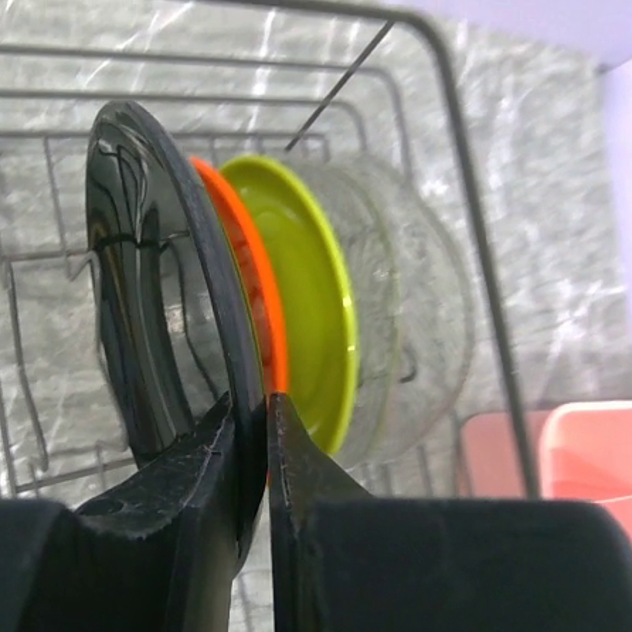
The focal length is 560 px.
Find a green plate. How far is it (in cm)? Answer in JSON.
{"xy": [294, 226], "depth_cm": 21.7}
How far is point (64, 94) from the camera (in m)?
0.30
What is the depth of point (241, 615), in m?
0.11
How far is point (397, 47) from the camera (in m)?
0.41
